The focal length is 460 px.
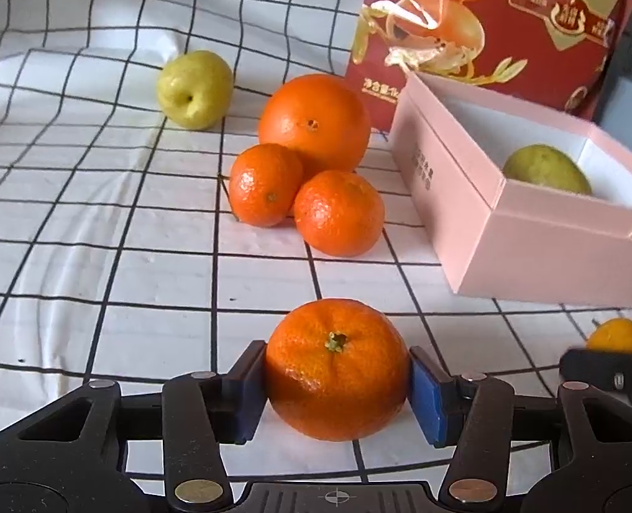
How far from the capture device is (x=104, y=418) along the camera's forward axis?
0.08 metres

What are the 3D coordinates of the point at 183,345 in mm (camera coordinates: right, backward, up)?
(-51, -173, -35)

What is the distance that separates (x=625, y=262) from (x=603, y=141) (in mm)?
194

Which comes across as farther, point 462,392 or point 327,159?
point 327,159

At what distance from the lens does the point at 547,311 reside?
0.23m

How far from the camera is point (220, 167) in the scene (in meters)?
0.30

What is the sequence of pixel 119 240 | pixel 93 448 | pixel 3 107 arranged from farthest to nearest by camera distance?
pixel 3 107 → pixel 119 240 → pixel 93 448

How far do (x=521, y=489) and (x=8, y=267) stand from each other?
233mm

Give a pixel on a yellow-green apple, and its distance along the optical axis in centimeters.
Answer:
(196, 89), 31.1 centimeters

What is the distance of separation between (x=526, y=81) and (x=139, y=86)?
0.33 m

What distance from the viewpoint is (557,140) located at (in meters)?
0.38

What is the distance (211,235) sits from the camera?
0.23 meters

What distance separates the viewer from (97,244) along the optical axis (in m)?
0.21

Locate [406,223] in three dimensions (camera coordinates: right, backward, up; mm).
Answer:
(56, -281, 20)

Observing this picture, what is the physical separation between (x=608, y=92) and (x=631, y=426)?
472mm

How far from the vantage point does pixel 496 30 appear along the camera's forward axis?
0.34 meters

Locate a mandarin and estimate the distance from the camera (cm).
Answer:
[337, 369], 12.4 cm

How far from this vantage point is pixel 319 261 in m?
0.23

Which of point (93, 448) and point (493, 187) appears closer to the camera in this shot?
point (93, 448)
